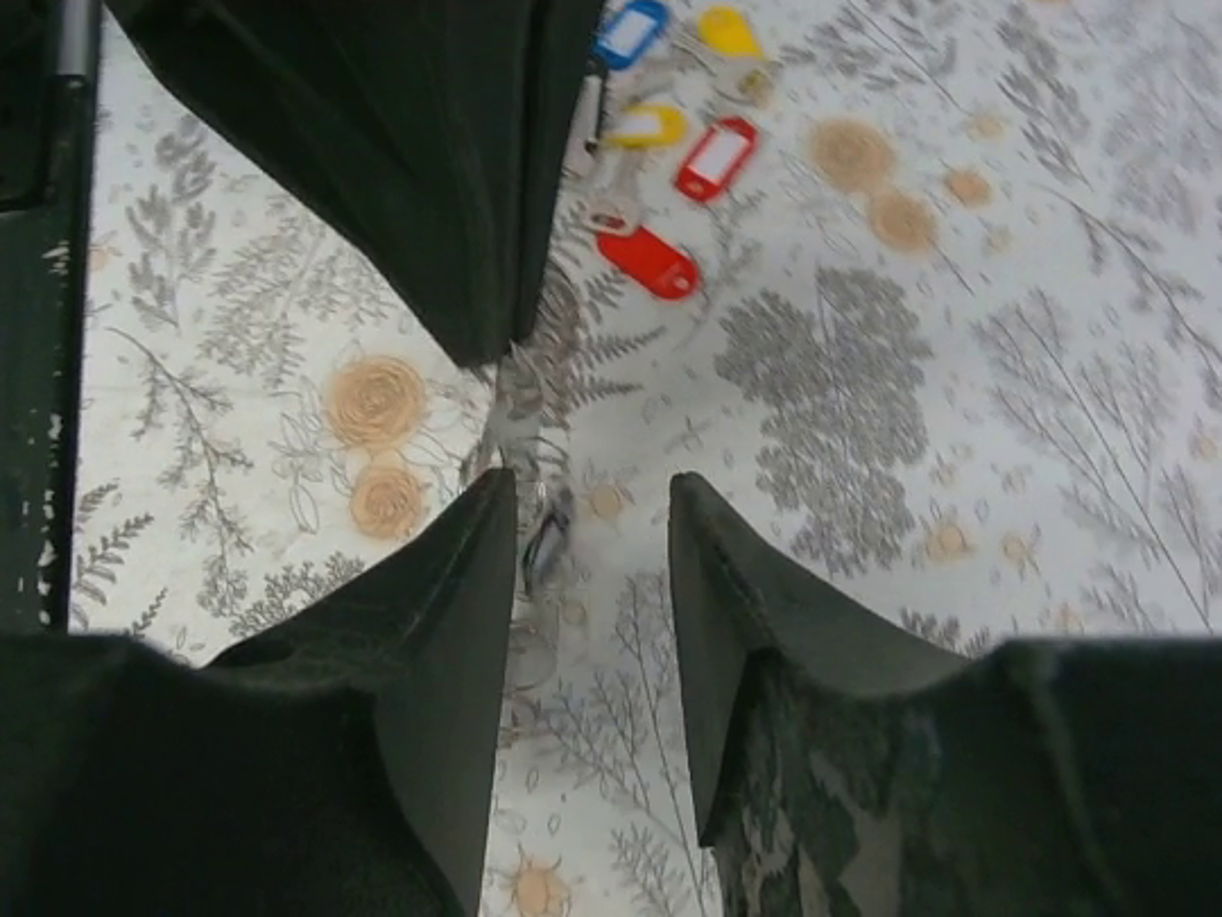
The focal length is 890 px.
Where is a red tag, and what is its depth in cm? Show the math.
Pixel: (641, 254)
Edges: (609, 234), (694, 290)
Apparent size = sqrt((694 - 609)^2 + (290 - 234)^2) = 102 px
Actual size: about 4.4 cm
Distance = focal length * actual size / apparent size = 890 * 4.4 / 102 = 38.4 cm
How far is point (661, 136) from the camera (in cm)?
40.0
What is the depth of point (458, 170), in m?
0.124
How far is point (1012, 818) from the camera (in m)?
0.033
